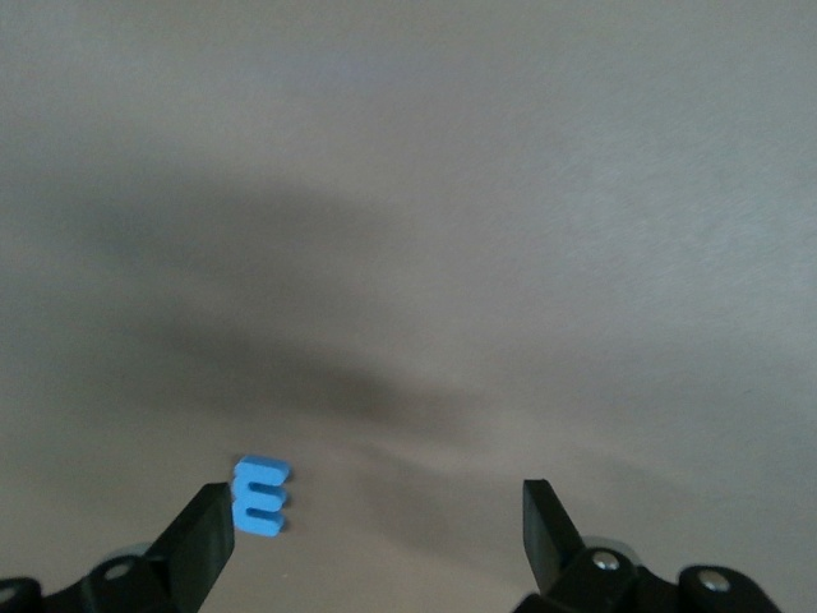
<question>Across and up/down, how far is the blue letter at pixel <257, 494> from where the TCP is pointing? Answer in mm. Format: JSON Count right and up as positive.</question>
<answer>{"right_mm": -61, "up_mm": -35}</answer>
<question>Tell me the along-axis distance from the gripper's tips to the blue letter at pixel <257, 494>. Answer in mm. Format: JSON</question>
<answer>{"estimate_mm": 63}</answer>
